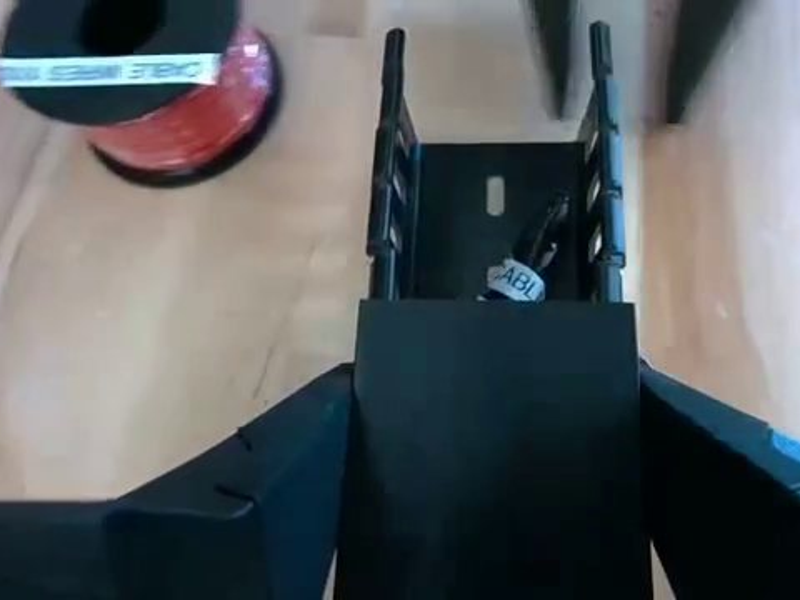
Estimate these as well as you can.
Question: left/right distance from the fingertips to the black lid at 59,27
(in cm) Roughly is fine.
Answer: 12 left

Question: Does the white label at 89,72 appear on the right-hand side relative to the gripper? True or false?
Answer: False

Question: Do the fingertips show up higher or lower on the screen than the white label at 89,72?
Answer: Lower

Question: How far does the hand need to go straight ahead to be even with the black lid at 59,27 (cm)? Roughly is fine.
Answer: 6

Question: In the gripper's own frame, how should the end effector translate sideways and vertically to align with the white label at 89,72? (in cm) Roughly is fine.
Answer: 10 left; 6 up

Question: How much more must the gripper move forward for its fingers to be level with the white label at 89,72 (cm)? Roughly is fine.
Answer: 5

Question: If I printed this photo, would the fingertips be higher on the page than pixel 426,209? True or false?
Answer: False

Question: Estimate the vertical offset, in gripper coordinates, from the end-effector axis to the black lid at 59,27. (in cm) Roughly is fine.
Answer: 7 up

